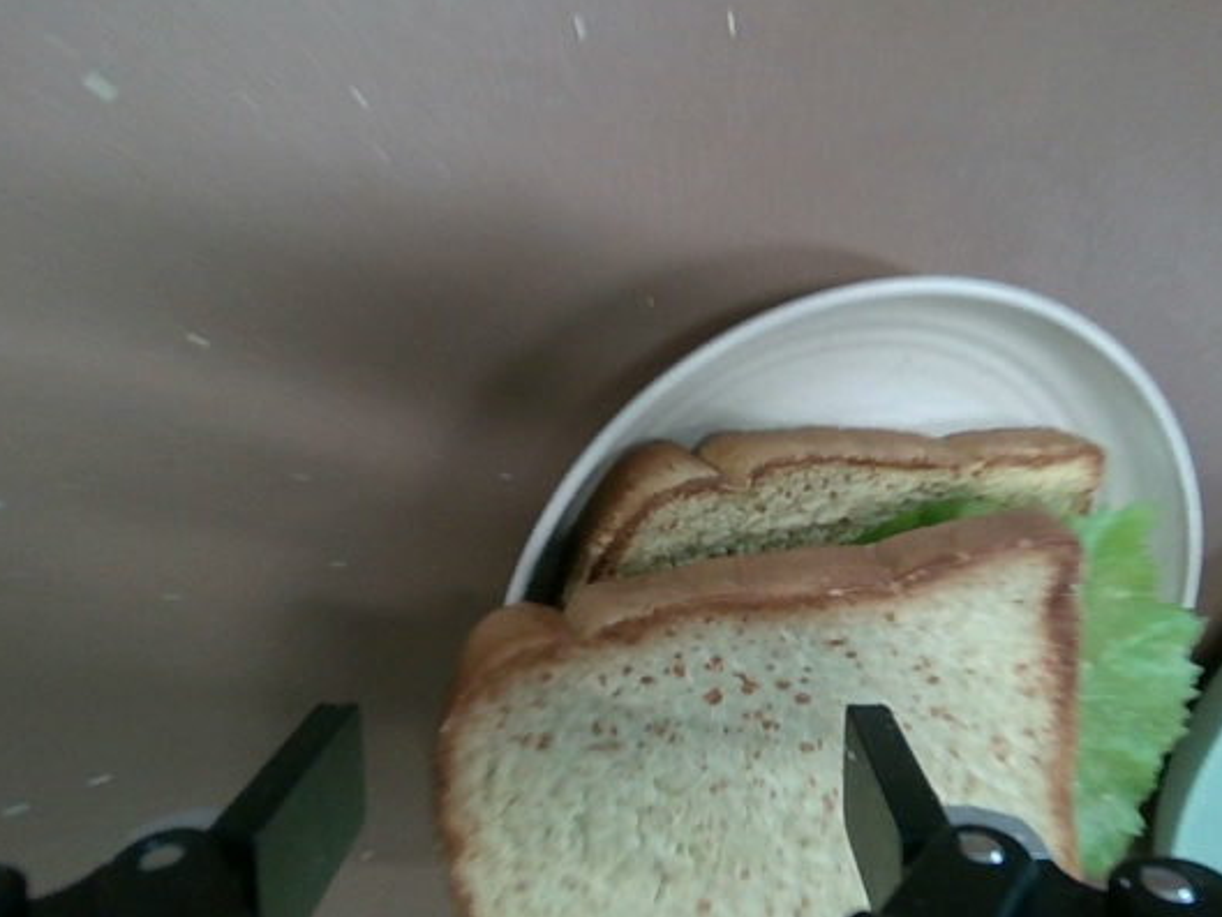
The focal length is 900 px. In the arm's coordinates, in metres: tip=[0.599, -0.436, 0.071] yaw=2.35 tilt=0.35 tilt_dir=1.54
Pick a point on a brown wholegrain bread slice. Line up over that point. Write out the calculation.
Brown wholegrain bread slice: at (641, 740)
Where the gripper would land: (580, 644)
Error right in the picture: about 0.011 m
Error up in the picture: about -0.023 m
Picture right, in the arm's axes = (cos(yaw), sin(yaw)) = (cos(2.35), sin(2.35)) = (-0.703, 0.711)
Picture up, in the arm's axes = (-sin(yaw), cos(yaw)) = (-0.711, -0.703)
Move = error right * picture right + error up * picture up = 0.011 * (-0.703, 0.711) + (-0.023) * (-0.711, -0.703) = (0.009, 0.024) m
Target = tip + move = (0.599, -0.436) + (0.009, 0.024) = (0.608, -0.412) m
Length of the move = sqrt(0.009^2 + 0.024^2) = 0.026 m
Lined up to begin with (within 0.02 m)? 0.026 >= 0.02, so no
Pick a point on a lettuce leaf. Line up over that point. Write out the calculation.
Lettuce leaf: at (1139, 675)
Where the gripper would land: (580, 644)
Error right in the picture: about 0.153 m
Error up in the picture: about -0.044 m
Picture right, in the arm's axes = (cos(yaw), sin(yaw)) = (cos(2.35), sin(2.35)) = (-0.703, 0.711)
Picture up, in the arm's axes = (-sin(yaw), cos(yaw)) = (-0.711, -0.703)
Move = error right * picture right + error up * picture up = 0.153 * (-0.703, 0.711) + (-0.044) * (-0.711, -0.703) = (-0.076, 0.140) m
Target = tip + move = (0.599, -0.436) + (-0.076, 0.140) = (0.523, -0.296) m
Length of the move = sqrt((-0.076)^2 + 0.140^2) = 0.159 m
Lined up to begin with (within 0.02 m)? 0.159 >= 0.02, so no
